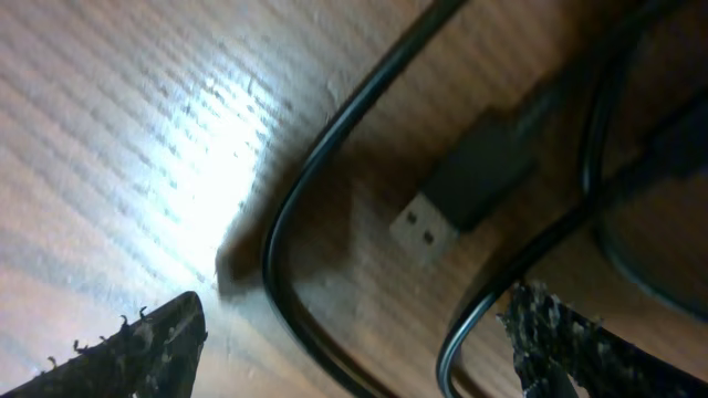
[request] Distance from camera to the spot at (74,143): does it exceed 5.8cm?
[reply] Yes
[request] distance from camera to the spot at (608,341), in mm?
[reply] Roughly 68mm
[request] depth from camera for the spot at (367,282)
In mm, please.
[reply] Roughly 98mm
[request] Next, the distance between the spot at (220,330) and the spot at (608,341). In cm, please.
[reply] Roughly 10.0cm
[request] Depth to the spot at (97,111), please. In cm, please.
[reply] Roughly 8.8cm
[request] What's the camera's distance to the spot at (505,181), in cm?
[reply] Roughly 7.2cm
